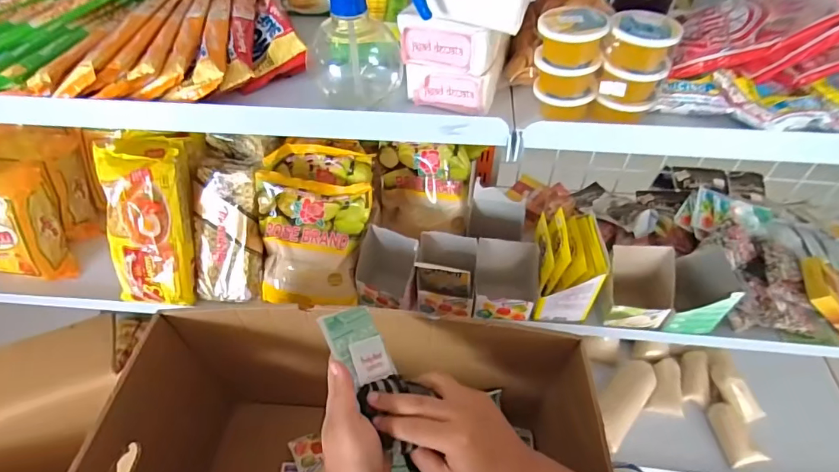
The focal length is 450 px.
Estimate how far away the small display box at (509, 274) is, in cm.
66.3
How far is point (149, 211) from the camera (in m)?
0.630
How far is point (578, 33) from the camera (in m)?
0.374
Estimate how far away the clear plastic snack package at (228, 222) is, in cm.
68.3
